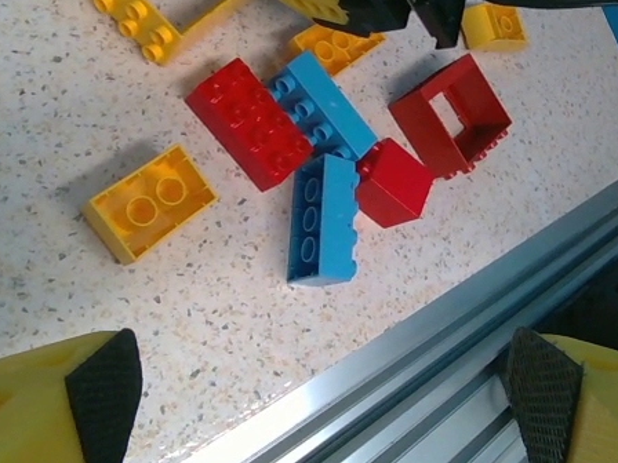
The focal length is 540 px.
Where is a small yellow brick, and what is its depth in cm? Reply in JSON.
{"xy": [494, 25], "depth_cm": 40.9}
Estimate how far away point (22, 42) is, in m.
0.24
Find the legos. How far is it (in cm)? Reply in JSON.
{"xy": [251, 124], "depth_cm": 27.2}
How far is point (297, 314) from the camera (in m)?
0.28
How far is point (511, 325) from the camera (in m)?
0.37
